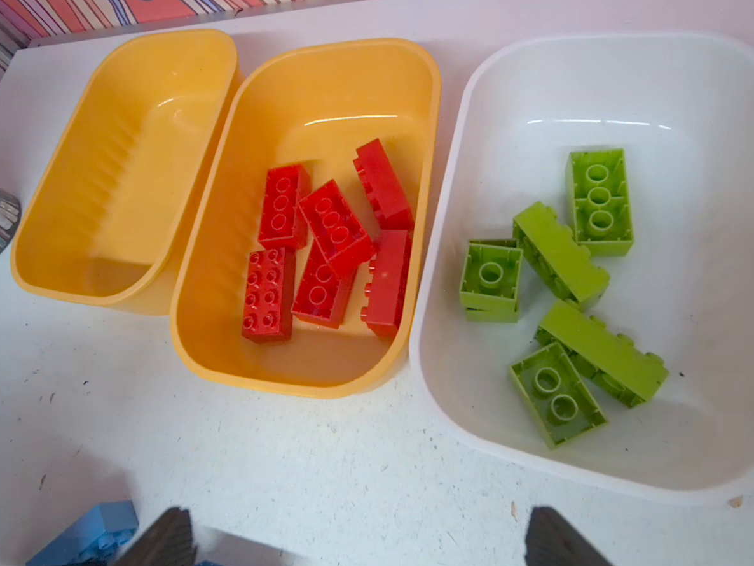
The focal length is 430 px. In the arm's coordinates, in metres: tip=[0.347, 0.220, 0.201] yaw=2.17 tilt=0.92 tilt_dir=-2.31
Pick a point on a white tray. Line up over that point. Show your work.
White tray: pixel (693, 239)
Where the gripper would land: (441, 504)
Gap right in the image ≈ 0.169 m
Gap up in the image ≈ 0.139 m
Image right, in the arm's axes = (cos(yaw), sin(yaw)) = (cos(2.17), sin(2.17)) = (-0.564, 0.826)
Image up, in the arm's axes = (-sin(yaw), cos(yaw)) = (-0.826, -0.564)
Move = gap right × image right + gap up × image up = 0.169 × (-0.564, 0.826) + 0.139 × (-0.826, -0.564) = (-0.210, 0.061) m
New position = tip + move = (0.347, 0.220) + (-0.210, 0.061) = (0.137, 0.281) m
Distance to move = √((-0.210)² + 0.061²) = 0.219 m
Lined up before moving (within 0.02 m)? 0.219 ≥ 0.02, so no
